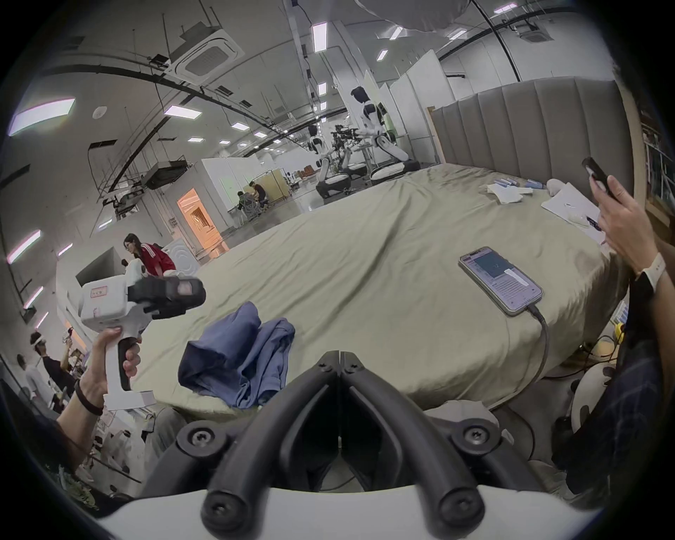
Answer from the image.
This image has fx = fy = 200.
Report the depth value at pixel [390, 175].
Approximately 235.4 cm

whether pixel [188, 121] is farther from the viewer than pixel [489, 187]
Yep

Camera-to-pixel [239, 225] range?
Approximately 695.2 cm

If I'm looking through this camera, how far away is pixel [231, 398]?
Approximately 24.0 cm

